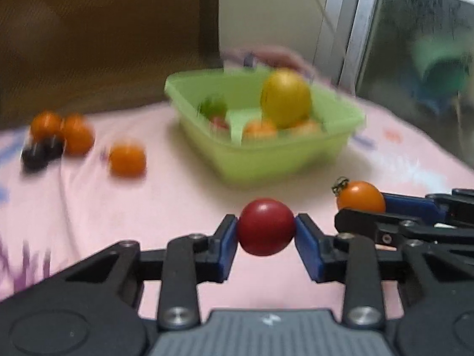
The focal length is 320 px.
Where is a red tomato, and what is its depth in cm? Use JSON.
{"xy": [267, 227], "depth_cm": 13.5}
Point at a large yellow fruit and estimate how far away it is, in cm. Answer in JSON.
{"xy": [286, 99], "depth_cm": 33.7}
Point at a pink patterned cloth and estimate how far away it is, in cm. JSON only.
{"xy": [94, 217], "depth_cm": 20.3}
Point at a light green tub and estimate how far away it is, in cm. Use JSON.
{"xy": [276, 150], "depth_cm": 24.8}
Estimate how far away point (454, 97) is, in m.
0.497
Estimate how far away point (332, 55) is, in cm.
64.2
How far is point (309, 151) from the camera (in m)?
0.276
